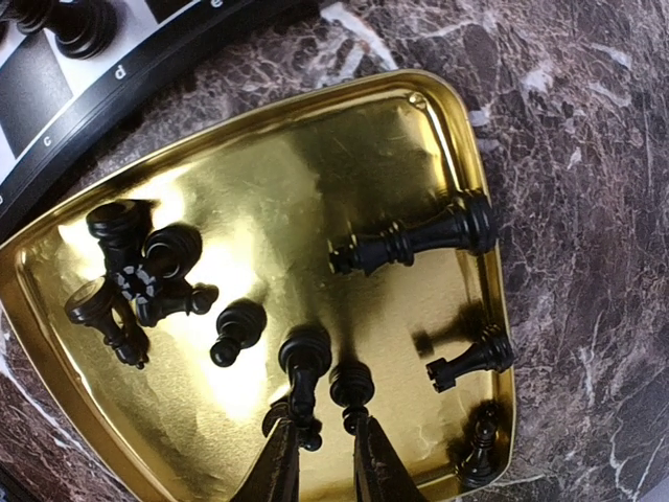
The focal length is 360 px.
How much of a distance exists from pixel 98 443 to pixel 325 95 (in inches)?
6.60

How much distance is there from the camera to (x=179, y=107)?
0.096 metres

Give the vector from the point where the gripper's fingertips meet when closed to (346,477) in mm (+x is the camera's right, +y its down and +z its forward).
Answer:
(9, 51, 48)

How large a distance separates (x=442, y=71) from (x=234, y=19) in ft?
0.201

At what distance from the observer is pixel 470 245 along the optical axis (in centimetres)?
9.2

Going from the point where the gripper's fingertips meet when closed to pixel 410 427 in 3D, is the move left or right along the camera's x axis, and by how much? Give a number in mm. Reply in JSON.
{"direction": "right", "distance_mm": 34}

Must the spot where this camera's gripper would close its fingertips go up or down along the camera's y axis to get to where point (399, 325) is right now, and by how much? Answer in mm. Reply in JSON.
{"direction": "up", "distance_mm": 27}

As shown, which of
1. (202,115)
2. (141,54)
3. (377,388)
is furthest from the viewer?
(377,388)

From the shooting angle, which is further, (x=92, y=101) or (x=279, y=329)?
(x=279, y=329)

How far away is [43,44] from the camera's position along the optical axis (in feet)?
0.234

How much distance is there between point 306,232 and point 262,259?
0.053 ft

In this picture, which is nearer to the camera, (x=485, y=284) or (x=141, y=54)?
(x=141, y=54)

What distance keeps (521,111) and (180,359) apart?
0.146m

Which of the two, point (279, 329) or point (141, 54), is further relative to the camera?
point (279, 329)

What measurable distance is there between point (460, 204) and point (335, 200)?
0.036 m

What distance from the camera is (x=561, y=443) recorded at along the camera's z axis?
0.481 ft

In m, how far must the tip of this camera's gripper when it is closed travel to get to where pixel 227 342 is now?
0.039

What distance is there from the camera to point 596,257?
0.372 ft

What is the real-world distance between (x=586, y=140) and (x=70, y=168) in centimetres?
17.1

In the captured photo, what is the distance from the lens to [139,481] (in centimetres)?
13.5

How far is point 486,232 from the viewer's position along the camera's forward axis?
8.9 centimetres

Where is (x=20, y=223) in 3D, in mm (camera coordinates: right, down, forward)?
(-103, -10, 90)

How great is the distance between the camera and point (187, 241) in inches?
4.14

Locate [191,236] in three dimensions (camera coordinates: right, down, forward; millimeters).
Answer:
(-42, -5, 107)

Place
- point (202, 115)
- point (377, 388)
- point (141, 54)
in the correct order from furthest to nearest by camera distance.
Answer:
1. point (377, 388)
2. point (202, 115)
3. point (141, 54)

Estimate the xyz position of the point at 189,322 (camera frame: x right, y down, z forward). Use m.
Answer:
(-0.047, 0.024, 0.116)

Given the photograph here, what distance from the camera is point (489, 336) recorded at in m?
0.108
